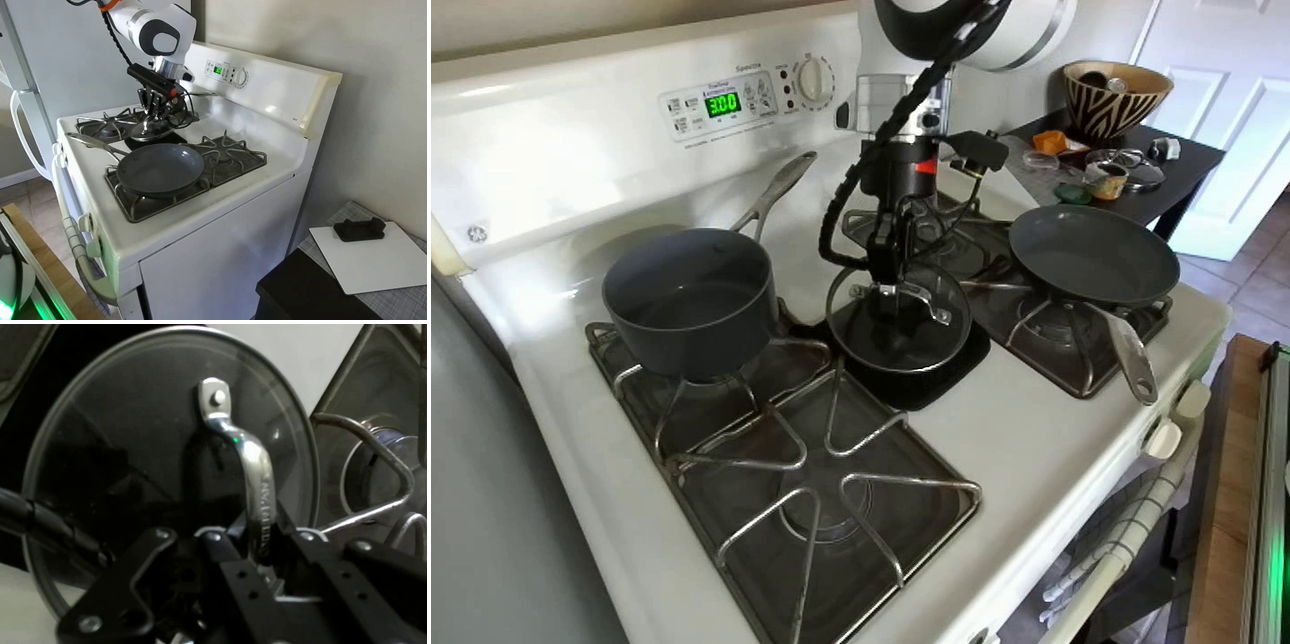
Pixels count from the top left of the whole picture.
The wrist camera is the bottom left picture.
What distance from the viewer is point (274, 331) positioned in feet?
0.741

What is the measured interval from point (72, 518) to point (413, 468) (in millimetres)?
278

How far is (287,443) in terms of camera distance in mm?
192

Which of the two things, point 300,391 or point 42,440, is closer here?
point 42,440

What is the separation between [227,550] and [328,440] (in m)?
0.205

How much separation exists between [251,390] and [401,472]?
0.504ft

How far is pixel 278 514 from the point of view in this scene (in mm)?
149

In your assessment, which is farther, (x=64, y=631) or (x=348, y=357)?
(x=348, y=357)

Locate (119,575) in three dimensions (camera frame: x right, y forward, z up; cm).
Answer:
(-2.8, 10.0, -2.7)

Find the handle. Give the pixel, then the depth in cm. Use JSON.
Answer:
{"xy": [256, 465], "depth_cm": 13.5}

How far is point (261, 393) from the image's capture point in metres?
0.177

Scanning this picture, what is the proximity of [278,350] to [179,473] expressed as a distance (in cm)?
12.3

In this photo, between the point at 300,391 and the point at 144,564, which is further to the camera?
the point at 300,391

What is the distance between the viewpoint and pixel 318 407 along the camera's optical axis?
0.257 meters

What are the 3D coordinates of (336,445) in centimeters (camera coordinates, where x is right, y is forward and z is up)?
(10.4, 29.6, 3.2)

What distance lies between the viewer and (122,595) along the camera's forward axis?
92 mm

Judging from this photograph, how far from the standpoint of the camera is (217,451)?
16.8cm

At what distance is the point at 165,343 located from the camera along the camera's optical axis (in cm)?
14.8
